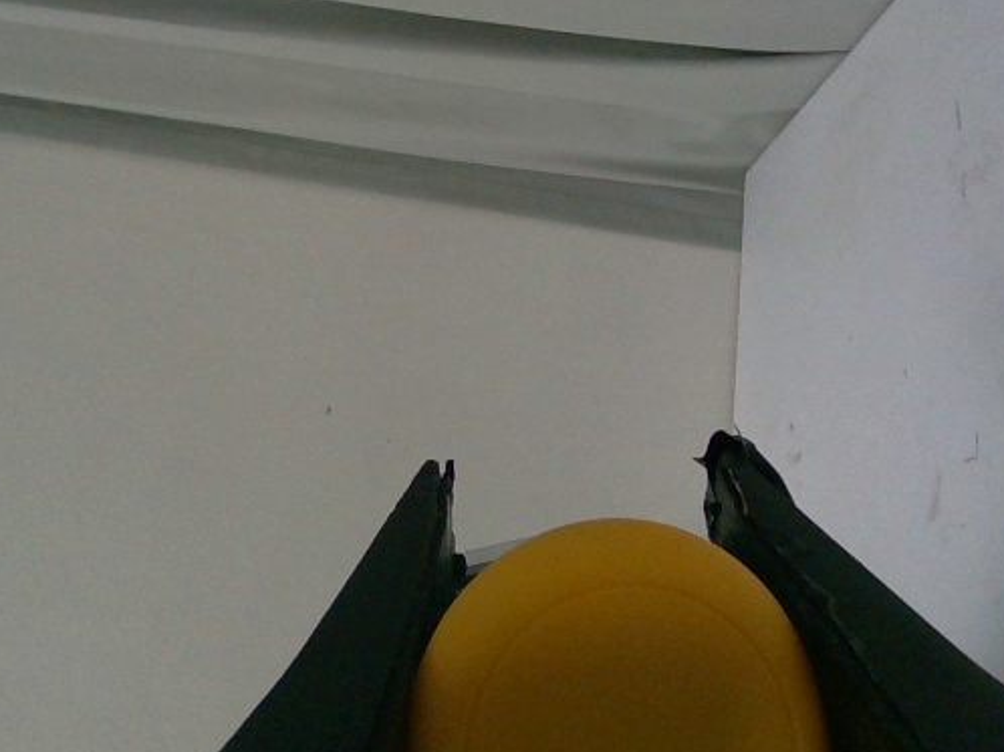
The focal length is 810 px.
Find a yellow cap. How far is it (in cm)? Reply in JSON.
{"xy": [619, 644], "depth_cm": 6.8}
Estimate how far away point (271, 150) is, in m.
0.878
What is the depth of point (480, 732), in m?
0.066
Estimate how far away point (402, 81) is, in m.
0.719
